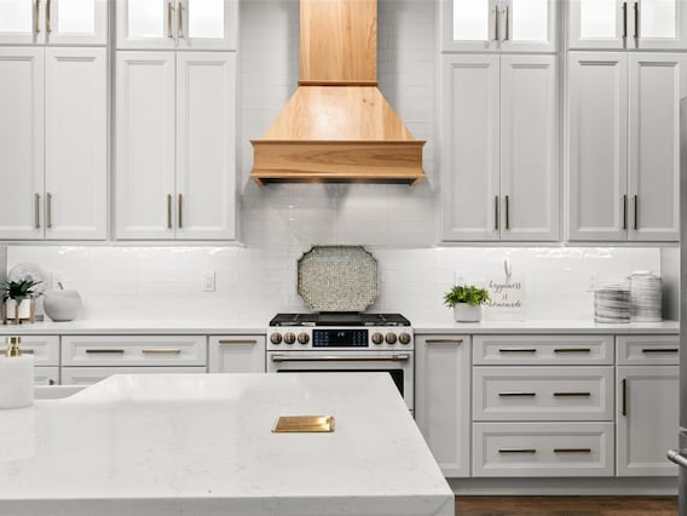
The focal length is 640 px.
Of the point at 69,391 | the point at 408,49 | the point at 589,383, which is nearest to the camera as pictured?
the point at 69,391

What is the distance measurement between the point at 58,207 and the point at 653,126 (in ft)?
11.6

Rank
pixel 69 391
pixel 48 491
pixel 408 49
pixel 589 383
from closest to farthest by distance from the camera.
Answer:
pixel 48 491
pixel 69 391
pixel 589 383
pixel 408 49

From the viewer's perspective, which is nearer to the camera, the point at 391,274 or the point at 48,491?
the point at 48,491

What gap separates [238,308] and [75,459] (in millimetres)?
2978

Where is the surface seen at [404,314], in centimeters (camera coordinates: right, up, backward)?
(40, -37, -418)

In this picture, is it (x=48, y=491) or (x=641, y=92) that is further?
(x=641, y=92)

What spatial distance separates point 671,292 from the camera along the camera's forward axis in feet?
13.3

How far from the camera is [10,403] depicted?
5.19 ft

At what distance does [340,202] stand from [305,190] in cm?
24

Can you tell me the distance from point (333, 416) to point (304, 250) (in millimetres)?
2677

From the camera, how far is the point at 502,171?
377 centimetres

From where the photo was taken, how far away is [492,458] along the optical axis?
357 cm

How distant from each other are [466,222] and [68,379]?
2.42m

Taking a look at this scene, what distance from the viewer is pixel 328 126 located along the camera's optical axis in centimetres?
363

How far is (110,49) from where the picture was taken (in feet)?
12.3

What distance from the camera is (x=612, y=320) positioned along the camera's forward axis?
151 inches

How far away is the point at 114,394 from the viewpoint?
1757 mm

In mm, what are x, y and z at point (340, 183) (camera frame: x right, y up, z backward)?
(-20, 488, -4176)

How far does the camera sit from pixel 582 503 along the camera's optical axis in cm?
351

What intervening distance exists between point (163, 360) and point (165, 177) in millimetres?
1060

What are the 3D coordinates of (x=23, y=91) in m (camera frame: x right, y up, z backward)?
(-1.86, 0.97, -3.72)
